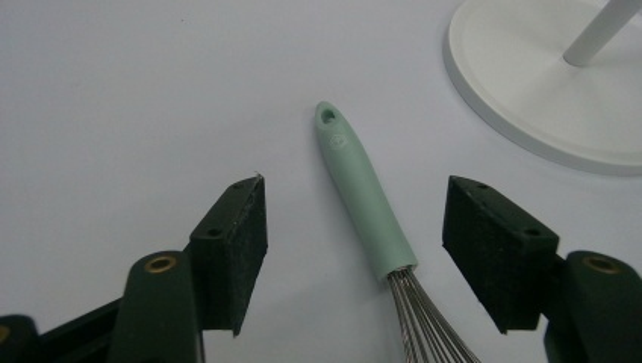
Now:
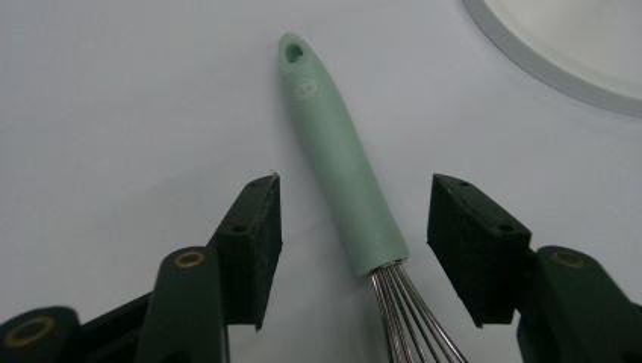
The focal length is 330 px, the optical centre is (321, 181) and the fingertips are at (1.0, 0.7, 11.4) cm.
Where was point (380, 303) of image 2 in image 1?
[397, 305]
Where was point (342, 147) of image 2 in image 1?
[366, 183]
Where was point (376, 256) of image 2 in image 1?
[392, 260]
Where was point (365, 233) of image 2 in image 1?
[383, 244]
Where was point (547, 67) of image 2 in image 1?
[519, 133]
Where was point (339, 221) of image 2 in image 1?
[363, 237]
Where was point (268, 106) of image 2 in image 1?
[306, 154]
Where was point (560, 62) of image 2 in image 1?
[529, 130]
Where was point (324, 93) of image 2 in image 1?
[352, 145]
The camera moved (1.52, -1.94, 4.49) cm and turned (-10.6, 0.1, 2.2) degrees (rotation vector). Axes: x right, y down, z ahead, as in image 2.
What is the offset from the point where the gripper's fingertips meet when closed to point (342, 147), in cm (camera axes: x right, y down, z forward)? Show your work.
Same point in image 1: (366, 183)
Lens distortion: small
Without the rotation = (366, 183) rotated by (10.6, -0.1, -2.2) degrees = (365, 120)
Shift in y = 120 − 147 = -27 px
Pixels from centre = 120 − 181 = -61 px
Depth = (focal length × move down − pixels from centre × move ahead) / shift = (330 × (-1.94) − (-61) × 4.49) / (-27) = (-640.2 − (-273.89)) / (-27) = -366.31 / (-27) = 13.6 cm
Right of the camera = (x − centre x) × depth / focal length = (342 − 321) × 13.6 / 330 = 0.9 cm
Down from the camera = (y − centre y) × depth / focal length = (147 − 181) × 13.6 / 330 = -1.4 cm
Offset = (right, down, depth) − fingertips = (0.9, -1.4, 13.6) − (1.0, 0.7, 11.4) = (-0.1, -2.1, 2.2) cm
Between the fingers? no
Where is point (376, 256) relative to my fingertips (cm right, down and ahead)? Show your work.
Same point in image 1: (392, 260)
Lens distortion: small
Without the rotation = (392, 260) rotated by (10.6, -0.1, -2.2) degrees = (391, 195)
Shift in y = 195 − 256 = -61 px
Pixels from centre = 195 − 181 = 14 px
Depth = (focal length × move down − pixels from centre × move ahead) / shift = (330 × (-1.94) − 14 × 4.49) / (-61) = (-640.2 − 62.86) / (-61) = -703.06 / (-61) = 11.5 cm
Right of the camera = (x − centre x) × depth / focal length = (376 − 321) × 11.5 / 330 = 1.9 cm
Down from the camera = (y − centre y) × depth / focal length = (256 − 181) × 11.5 / 330 = 2.6 cm
Offset = (right, down, depth) − fingertips = (1.9, 2.6, 11.5) − (1.0, 0.7, 11.4) = (0.9, 1.9, 0.1) cm
Between the fingers? no
